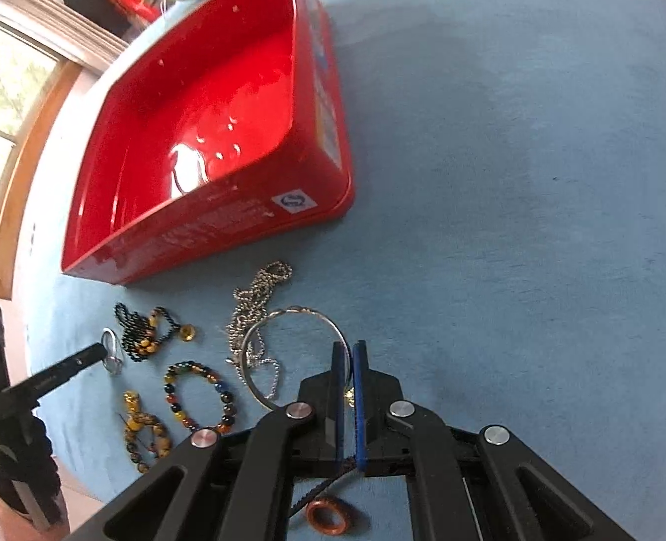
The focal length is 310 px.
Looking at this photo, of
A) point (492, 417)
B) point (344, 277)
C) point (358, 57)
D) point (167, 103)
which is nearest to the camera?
point (492, 417)

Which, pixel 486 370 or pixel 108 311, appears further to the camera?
pixel 108 311

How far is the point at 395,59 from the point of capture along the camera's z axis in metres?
0.166

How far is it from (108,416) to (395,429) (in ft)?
1.086

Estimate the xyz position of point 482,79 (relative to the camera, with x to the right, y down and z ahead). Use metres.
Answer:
(0.089, -0.116, 0.142)

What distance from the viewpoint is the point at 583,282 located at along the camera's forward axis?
10.9cm

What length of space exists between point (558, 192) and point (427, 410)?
0.125 meters

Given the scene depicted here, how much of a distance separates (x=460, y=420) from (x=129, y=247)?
207mm

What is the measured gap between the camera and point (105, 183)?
0.779ft

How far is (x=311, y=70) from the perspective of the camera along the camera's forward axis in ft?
0.415

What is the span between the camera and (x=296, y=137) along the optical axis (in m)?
0.103

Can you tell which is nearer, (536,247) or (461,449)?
(461,449)

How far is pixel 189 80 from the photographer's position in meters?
0.259

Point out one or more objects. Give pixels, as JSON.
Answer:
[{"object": "silver chain", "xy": [253, 310]}, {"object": "colourful bead bracelet", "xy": [198, 398]}, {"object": "gold charm", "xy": [348, 394]}, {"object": "orange ring", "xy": [328, 517]}, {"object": "large silver hoop", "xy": [297, 321]}, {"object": "black bead strand", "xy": [141, 325]}]

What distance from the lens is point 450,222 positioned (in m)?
0.140

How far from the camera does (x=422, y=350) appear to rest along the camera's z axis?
0.136 metres

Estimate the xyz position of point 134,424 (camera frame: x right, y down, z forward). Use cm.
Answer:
(-17.9, 13.6, 20.4)
